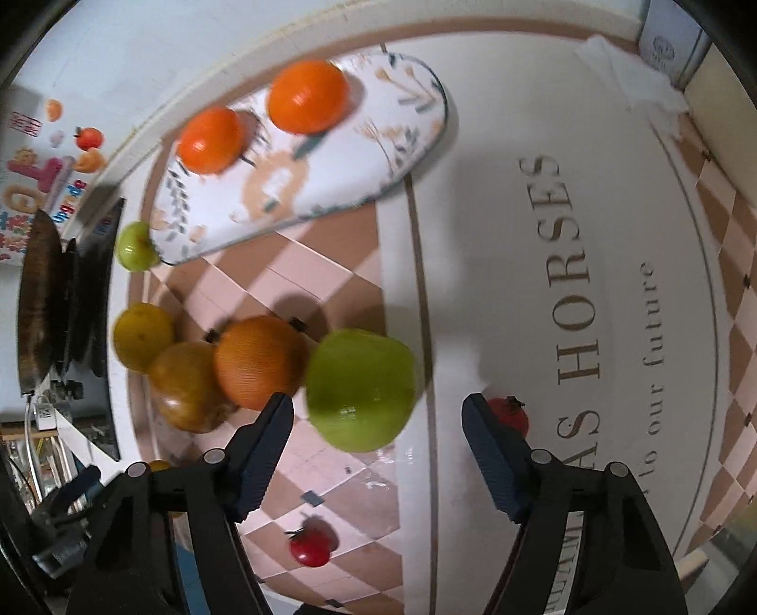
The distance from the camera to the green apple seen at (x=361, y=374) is 123 millimeters.
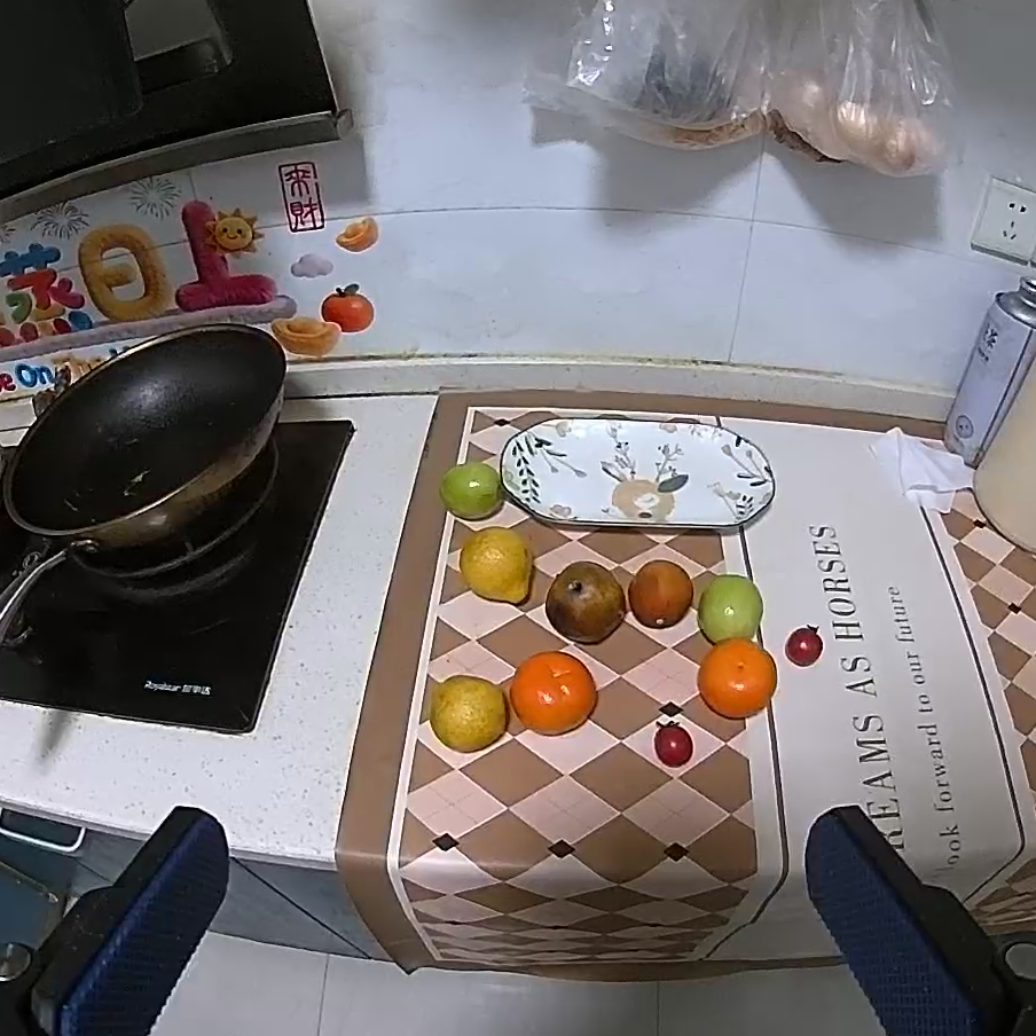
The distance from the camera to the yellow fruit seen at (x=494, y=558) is 585 millimeters.
